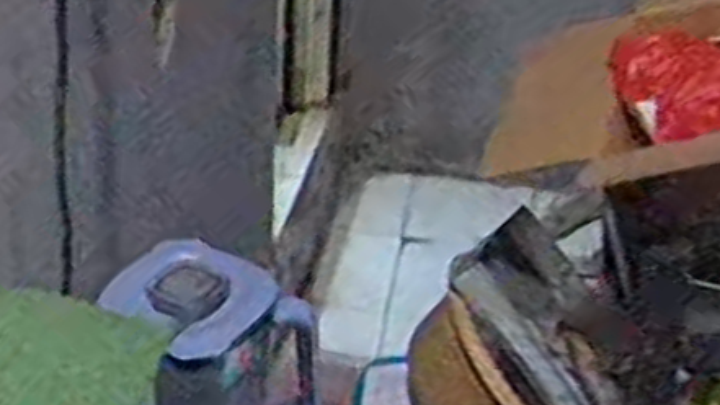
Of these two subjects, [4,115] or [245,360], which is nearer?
[4,115]

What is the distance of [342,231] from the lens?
2.347 metres

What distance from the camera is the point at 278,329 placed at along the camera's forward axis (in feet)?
3.261

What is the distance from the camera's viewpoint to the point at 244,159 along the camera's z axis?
2.009 metres

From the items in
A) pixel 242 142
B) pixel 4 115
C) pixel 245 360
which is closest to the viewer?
pixel 4 115

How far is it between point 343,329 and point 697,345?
1133 mm

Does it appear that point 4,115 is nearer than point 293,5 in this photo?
Yes

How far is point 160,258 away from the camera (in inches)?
38.95

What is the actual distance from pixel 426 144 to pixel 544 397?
162.8cm

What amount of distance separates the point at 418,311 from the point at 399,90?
63.3 centimetres

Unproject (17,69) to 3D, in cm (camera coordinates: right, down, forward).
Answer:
(-25.9, -10.0, 84.0)

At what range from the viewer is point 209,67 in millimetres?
1909

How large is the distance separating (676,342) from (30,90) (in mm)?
748

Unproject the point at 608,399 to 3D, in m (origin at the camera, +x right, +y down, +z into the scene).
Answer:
(0.273, 0.216, 1.250)

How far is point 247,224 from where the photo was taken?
206.5cm

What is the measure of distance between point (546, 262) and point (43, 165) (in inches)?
27.74

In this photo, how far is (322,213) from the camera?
2334 millimetres

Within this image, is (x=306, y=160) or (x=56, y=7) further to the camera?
(x=306, y=160)

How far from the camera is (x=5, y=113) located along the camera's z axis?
2.774 feet

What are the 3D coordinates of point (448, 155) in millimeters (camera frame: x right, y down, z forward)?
(217, -115, 2778)

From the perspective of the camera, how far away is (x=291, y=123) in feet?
8.289

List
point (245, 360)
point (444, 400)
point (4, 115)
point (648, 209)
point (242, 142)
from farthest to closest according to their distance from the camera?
point (242, 142), point (444, 400), point (648, 209), point (245, 360), point (4, 115)

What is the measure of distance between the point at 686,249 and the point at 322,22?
1513 millimetres
